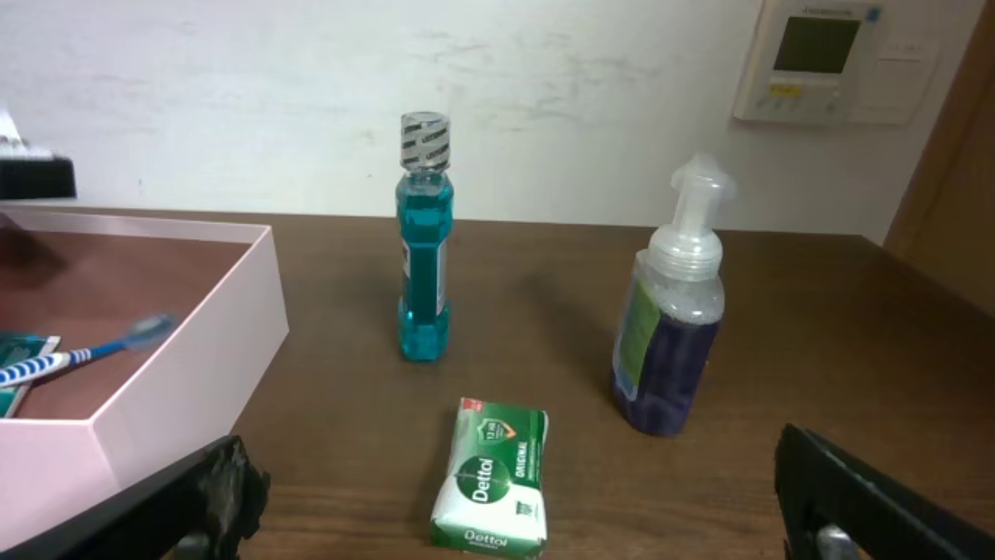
(1) From the viewpoint of someone facing the lens, which side is the green soap pack at (x=488, y=514) on when compared to the bottle at (x=675, y=305), right or left?
Solution: Right
(2) From this camera angle, which side of the green soap pack at (x=488, y=514) should you avoid searching to find the bottle at (x=675, y=305): left or right?
Solution: Left
(3) If this photo were rotated 180 degrees, which would then sit nearer the top edge, the green soap pack at (x=488, y=514) or the bottle at (x=675, y=305)?
Solution: The green soap pack
